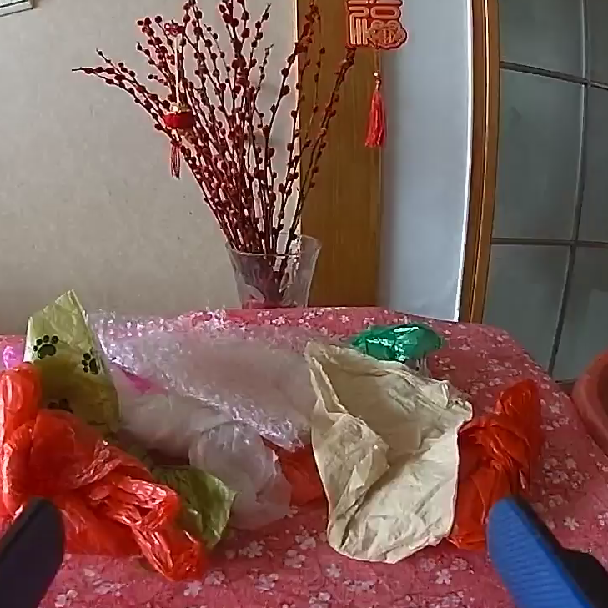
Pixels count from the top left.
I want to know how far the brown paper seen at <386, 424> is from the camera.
approximately 0.331 metres

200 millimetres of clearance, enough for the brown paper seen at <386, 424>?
yep

